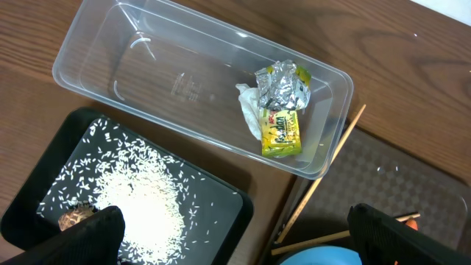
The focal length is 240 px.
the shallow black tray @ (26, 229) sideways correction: Left: 277 mm
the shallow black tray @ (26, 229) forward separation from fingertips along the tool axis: 153 mm
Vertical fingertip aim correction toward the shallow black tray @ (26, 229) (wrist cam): Down
